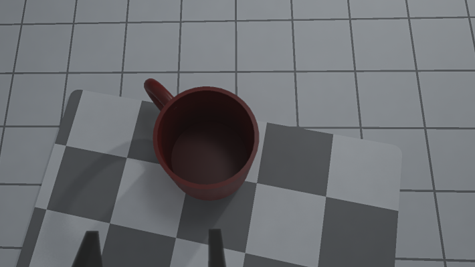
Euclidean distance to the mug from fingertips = 20.8 cm.
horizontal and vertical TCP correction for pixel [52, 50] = 12.2 cm to the left, then 2.5 cm up.
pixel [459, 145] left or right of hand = Right.
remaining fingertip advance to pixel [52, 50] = 27.6 cm.
